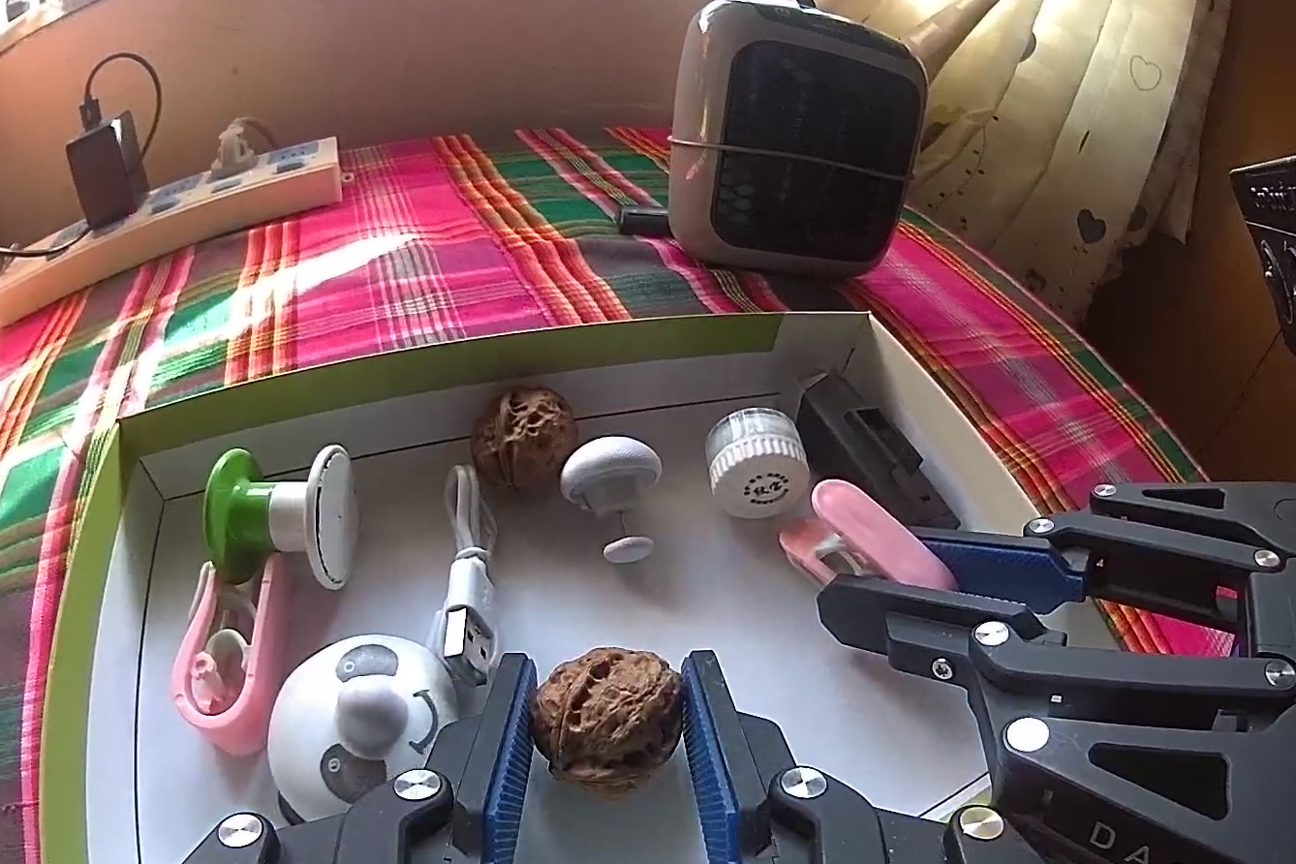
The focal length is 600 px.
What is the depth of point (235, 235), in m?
0.26
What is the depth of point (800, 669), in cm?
13.9
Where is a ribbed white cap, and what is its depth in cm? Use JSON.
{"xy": [756, 467], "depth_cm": 14.8}
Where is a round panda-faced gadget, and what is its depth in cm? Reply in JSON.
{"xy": [359, 728], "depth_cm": 9.6}
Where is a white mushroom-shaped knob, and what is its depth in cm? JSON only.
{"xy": [611, 477], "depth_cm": 14.6}
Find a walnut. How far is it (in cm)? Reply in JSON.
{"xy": [606, 719], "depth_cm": 9.9}
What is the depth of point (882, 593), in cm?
12.2
